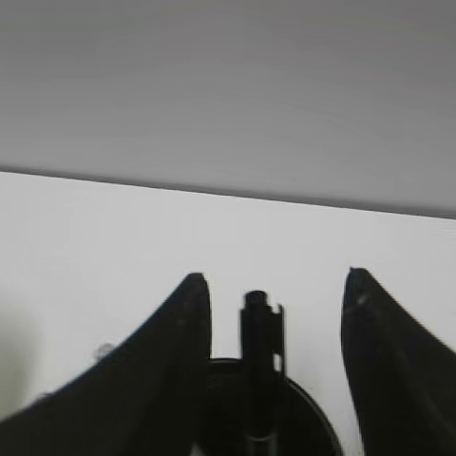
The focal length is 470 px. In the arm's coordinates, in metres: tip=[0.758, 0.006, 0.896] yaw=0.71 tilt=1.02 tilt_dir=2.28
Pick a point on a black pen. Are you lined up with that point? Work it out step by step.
Black pen: at (260, 361)
Where the gripper would land if lowered vertically: (279, 341)
Offset right in the picture ≈ -0.005 m
Offset up in the picture ≈ -0.005 m
Picture right, in the arm's axes = (cos(yaw), sin(yaw)) = (cos(0.71), sin(0.71)) = (0.758, 0.652)
Picture up, in the arm's axes = (-sin(yaw), cos(yaw)) = (-0.652, 0.758)
Move = offset right * picture right + offset up * picture up = -0.005 * (0.758, 0.652) + (-0.005) * (-0.652, 0.758) = (-0.001, -0.007) m
New position = tip + move = (0.758, 0.006) + (-0.001, -0.007) = (0.757, -0.001) m
Length of the move = sqrt((-0.001)^2 + (-0.007)^2) = 0.007 m
Lined up (within 0.02 m)? 0.007 < 0.02, so yes
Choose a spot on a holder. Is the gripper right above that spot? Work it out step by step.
Holder: at (313, 418)
Where the gripper would land if lowered vertically: (279, 341)
Offset right in the picture ≈ 0.011 m
Offset up in the picture ≈ -0.019 m
Picture right, in the arm's axes = (cos(yaw), sin(yaw)) = (cos(0.71), sin(0.71)) = (0.758, 0.652)
Picture up, in the arm's axes = (-sin(yaw), cos(yaw)) = (-0.652, 0.758)
Move = offset right * picture right + offset up * picture up = 0.011 * (0.758, 0.652) + (-0.019) * (-0.652, 0.758) = (0.021, -0.007) m
New position = tip + move = (0.758, 0.006) + (0.021, -0.007) = (0.779, -0.001) m
Length of the move = sqrt(0.021^2 + (-0.007)^2) = 0.022 m
Lined up (within 0.02 m)? 0.022 >= 0.02, so no
